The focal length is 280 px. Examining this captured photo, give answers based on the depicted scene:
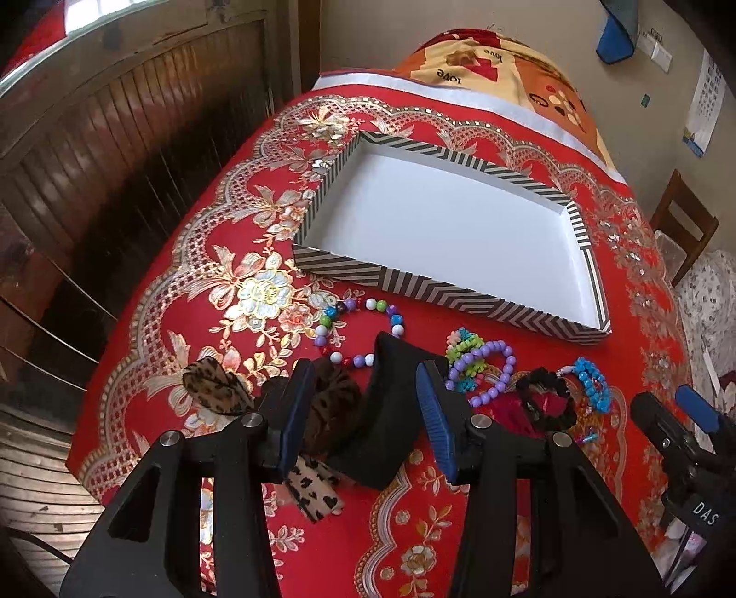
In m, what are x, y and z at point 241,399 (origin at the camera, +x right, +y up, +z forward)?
(-0.084, -0.067, 0.174)

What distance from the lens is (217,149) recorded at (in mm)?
462

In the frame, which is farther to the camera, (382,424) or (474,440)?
(382,424)

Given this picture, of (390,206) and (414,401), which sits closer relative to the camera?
(414,401)

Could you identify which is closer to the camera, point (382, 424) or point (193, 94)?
point (382, 424)

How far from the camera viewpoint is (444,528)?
159mm

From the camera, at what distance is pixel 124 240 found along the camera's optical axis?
0.305 meters

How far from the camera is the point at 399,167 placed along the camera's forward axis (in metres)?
0.353

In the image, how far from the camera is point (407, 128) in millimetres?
394

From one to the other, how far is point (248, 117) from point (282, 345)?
586 mm

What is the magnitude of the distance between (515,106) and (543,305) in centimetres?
41.2

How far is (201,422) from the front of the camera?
0.616 ft

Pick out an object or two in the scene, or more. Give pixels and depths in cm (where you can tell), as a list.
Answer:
- black scrunchie [544, 400]: 19.6 cm
- multicolour bead bracelet [359, 331]
- brown scrunchie [331, 410]: 17.7 cm
- purple bead bracelet [482, 373]
- blue bead bracelet [593, 387]

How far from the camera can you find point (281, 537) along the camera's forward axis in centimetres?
15.0

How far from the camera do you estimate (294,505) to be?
16.4 centimetres

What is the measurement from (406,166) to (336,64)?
0.620 meters

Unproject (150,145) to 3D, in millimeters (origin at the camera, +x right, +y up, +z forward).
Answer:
(-327, 238, 292)

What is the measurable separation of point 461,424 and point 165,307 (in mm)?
278
